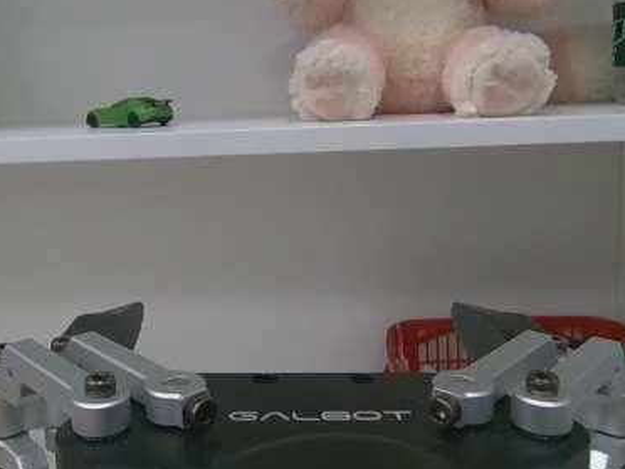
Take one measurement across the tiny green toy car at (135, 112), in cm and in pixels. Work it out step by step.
Actual span ≈ 7.2 cm
Opposite edges: (91, 112), (172, 112)
Apparent span = 172 − 91 = 81 px
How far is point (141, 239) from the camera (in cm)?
73.0
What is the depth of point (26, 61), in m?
0.715
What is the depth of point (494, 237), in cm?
70.3
